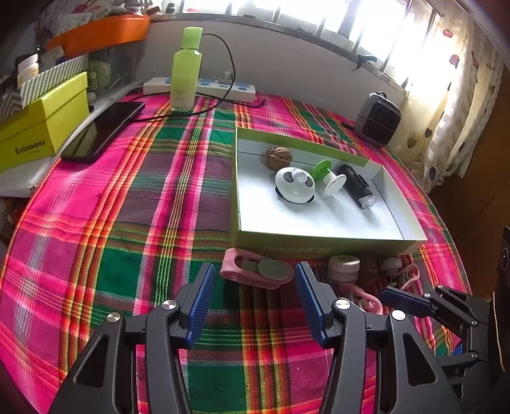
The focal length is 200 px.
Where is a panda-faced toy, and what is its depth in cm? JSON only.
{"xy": [295, 184], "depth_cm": 19.6}
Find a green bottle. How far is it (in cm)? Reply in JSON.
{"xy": [186, 70], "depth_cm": 23.2}
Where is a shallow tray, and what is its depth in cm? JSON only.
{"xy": [318, 245], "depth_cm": 14.3}
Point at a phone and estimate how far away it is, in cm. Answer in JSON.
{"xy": [102, 130], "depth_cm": 19.6}
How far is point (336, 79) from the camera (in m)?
0.49
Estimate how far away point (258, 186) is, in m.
0.20
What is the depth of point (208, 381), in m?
0.09
